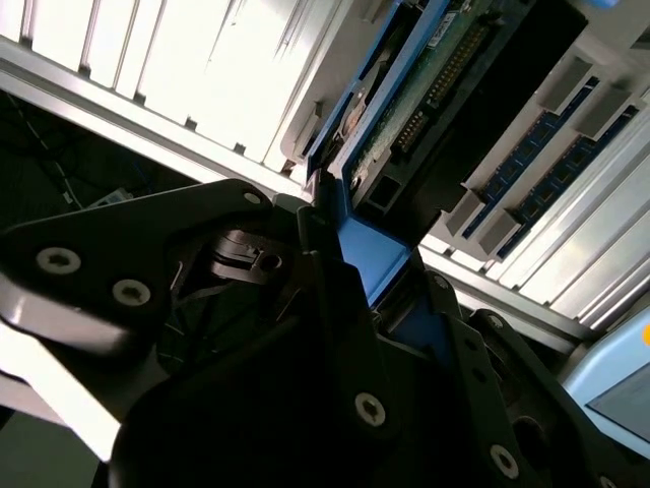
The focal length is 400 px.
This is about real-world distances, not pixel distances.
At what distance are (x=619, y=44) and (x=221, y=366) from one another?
174 millimetres

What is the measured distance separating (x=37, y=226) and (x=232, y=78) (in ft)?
0.809

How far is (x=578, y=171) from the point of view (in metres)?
0.287

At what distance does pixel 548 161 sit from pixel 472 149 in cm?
24.0

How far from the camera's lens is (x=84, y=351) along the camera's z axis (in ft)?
0.209

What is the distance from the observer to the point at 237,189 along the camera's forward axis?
0.358 ft

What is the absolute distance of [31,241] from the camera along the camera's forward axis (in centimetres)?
6.6

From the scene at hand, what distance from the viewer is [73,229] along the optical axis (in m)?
0.073

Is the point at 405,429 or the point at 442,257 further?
the point at 442,257

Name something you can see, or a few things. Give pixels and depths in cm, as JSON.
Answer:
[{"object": "disk", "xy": [426, 81], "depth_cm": 12.0}]

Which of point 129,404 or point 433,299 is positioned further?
point 433,299

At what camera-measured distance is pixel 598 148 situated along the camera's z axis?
0.915 feet

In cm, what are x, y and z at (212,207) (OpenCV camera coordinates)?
(-2.7, -0.8, 9.8)

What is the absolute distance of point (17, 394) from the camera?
0.237 ft

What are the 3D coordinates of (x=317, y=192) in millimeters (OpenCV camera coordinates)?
(-2, -17, 140)

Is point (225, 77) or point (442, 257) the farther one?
point (442, 257)

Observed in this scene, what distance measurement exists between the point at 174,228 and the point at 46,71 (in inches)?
11.20

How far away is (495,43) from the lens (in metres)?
0.101
